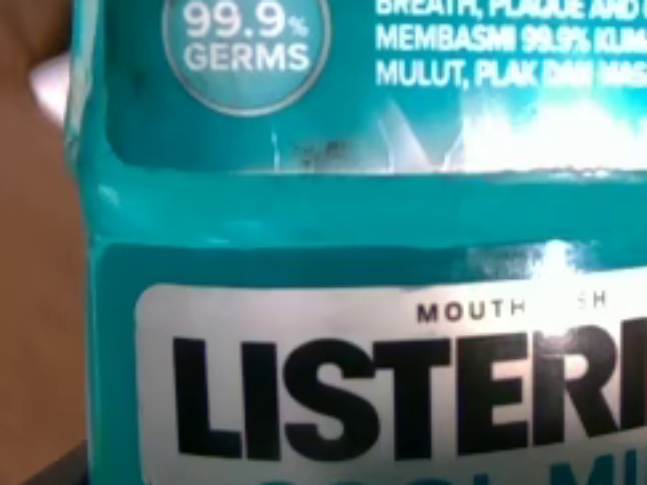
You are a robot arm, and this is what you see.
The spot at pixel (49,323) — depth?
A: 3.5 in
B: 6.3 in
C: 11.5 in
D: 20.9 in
D
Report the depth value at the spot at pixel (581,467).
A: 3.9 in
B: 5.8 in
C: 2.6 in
C
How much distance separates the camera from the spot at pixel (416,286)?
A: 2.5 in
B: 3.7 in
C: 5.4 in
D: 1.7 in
A
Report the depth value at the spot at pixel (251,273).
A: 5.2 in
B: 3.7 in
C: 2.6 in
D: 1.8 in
C
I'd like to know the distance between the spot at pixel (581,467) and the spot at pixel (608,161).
0.9 in
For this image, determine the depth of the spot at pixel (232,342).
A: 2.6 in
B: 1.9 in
A
